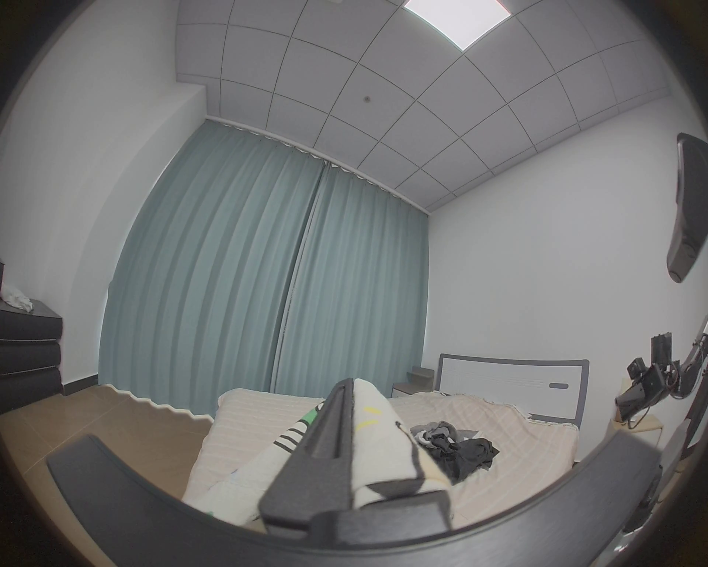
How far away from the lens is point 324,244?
6.240ft

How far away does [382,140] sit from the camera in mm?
1759

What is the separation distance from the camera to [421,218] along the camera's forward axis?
8.959 feet

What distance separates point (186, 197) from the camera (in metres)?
1.32

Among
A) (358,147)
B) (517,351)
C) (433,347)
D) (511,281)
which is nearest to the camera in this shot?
(517,351)

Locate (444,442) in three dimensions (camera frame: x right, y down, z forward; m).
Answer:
(0.415, 0.719, 0.658)

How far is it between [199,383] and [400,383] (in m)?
2.05

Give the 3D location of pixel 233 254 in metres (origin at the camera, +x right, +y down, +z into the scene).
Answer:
(-1.036, -0.254, 1.487)

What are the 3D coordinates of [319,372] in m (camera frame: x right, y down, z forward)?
(-0.311, 0.817, 1.652)

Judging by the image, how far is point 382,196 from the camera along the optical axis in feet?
8.00

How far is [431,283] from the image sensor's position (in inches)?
96.96

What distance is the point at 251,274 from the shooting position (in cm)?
153.1

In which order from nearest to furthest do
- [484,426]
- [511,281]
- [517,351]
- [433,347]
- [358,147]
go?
[484,426]
[517,351]
[511,281]
[358,147]
[433,347]

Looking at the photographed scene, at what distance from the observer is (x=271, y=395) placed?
1176 mm

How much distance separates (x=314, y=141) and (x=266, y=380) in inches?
98.78

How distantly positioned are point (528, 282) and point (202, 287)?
2791 mm

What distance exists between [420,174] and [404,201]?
54.1 cm

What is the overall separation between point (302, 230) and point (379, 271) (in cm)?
95.7

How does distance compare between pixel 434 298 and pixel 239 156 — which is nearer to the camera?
pixel 239 156

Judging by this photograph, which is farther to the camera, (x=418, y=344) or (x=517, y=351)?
(x=418, y=344)

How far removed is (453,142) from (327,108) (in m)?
1.33

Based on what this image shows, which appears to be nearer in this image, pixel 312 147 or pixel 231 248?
pixel 231 248

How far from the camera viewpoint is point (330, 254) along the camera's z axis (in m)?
1.92
